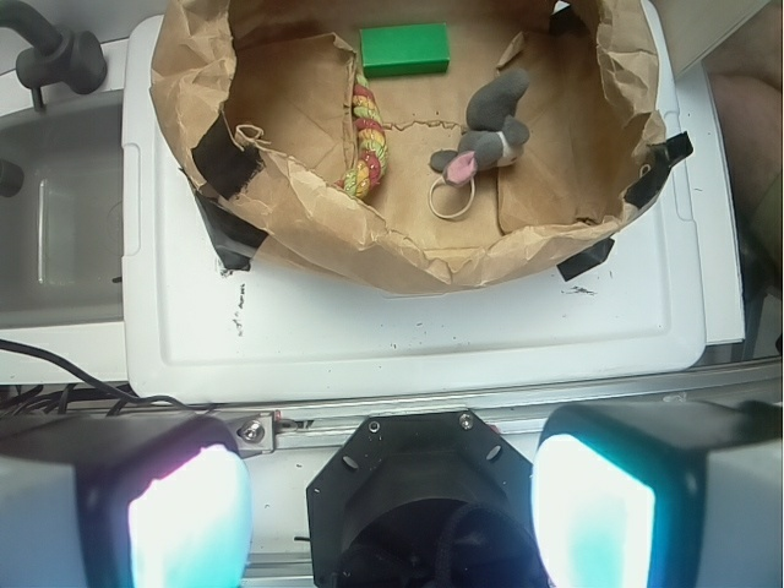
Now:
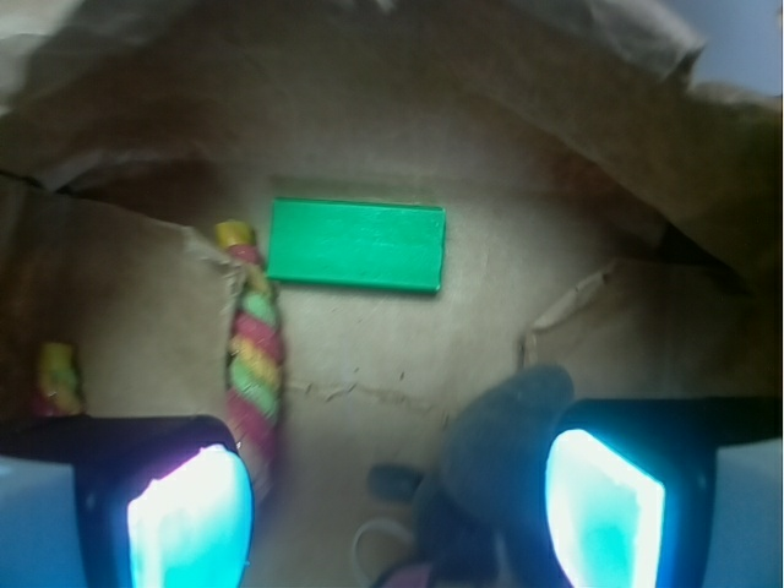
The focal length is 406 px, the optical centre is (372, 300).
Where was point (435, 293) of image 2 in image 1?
[447, 65]
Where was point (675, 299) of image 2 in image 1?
[561, 51]
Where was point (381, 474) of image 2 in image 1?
[437, 156]
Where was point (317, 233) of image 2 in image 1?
[385, 42]
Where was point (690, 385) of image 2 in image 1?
[576, 87]
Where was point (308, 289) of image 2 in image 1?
[381, 78]
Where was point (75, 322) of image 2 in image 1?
[252, 117]
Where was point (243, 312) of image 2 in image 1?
[357, 83]
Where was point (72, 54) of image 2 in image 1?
out of view
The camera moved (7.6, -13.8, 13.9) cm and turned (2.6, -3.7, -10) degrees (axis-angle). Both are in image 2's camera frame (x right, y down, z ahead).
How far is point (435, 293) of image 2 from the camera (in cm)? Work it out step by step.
Match in image 1: (447, 65)
Lens distortion: small
Without the rotation = (447, 65) rotated by (-2.6, 3.7, 10) degrees = (510, 104)
Parallax in y = 104 − 293 = -189 px
Pixels from centre = 104 − 300 = -196 px
Depth = (focal length × move down − pixels from centre × move ahead) / parallax = (406 × (-13.8) − (-196) × 13.9) / (-189) = (-5602.8 − (-2724.4)) / (-189) = -2878.4 / (-189) = 15.2 cm
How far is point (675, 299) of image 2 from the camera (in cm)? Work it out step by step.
Match in image 1: (561, 51)
Lens distortion: too large to triangulate
Estimated depth ≈ 13.5 cm
